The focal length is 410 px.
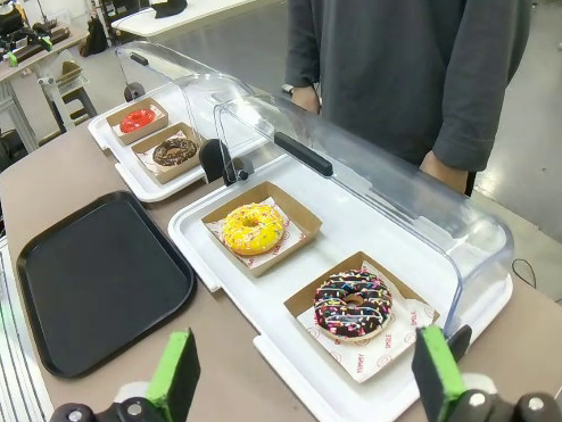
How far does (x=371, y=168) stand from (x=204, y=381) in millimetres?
315

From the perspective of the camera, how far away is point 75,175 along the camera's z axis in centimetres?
84.4

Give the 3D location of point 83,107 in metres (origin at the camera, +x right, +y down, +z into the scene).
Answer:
(-1.449, -0.757, 2.712)

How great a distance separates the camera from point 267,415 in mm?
421

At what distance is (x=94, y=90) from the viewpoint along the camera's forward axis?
3.47m

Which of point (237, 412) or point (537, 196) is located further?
point (537, 196)

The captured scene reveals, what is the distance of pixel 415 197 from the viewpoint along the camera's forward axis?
38.7 centimetres

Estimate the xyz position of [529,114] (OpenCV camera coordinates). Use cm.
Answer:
(153.5, -60.0, 217.1)

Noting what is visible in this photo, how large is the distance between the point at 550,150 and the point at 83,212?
220.1cm

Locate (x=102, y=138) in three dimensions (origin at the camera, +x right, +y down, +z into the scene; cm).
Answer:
(-42.2, -17.2, 90.2)

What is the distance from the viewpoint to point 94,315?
1.827 feet

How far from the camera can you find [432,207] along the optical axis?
377 millimetres

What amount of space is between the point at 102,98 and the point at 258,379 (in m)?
3.43

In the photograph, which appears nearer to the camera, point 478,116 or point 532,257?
point 478,116

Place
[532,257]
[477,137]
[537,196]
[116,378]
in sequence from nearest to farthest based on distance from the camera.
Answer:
[116,378] → [477,137] → [532,257] → [537,196]

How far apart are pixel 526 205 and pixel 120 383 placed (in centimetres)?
177.4

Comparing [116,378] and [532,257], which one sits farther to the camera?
[532,257]

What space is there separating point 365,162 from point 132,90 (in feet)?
2.61

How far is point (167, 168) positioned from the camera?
0.76 m

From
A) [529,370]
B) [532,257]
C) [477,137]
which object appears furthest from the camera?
[532,257]

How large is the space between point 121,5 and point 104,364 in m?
4.91

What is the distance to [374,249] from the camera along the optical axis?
22.38 inches

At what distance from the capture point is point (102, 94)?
3.33m
